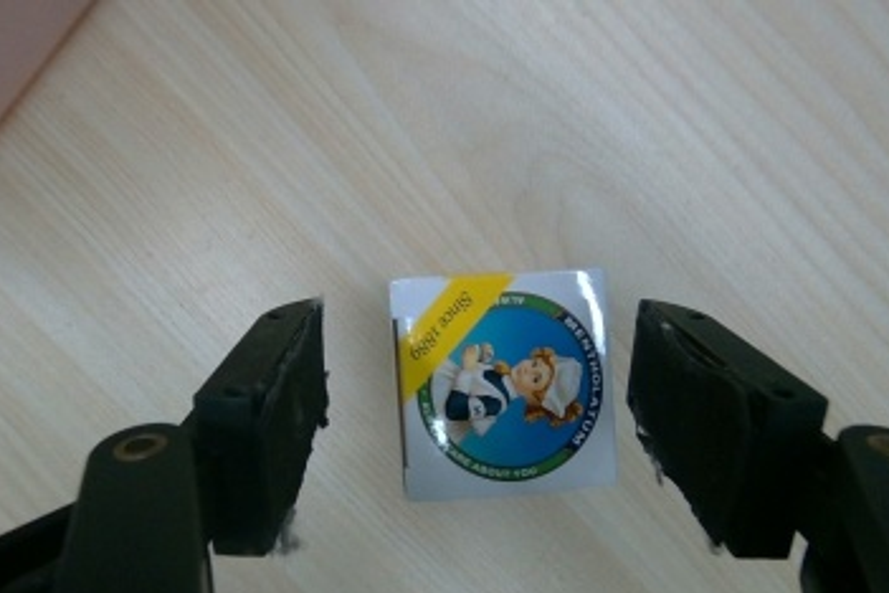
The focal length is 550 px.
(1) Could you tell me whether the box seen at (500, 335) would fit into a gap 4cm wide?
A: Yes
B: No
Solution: B
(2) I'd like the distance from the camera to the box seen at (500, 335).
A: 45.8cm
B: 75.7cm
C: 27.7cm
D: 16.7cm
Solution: D
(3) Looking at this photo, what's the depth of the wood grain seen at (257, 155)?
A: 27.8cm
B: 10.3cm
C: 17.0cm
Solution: C
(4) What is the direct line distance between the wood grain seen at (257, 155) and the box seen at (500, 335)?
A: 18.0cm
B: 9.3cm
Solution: B
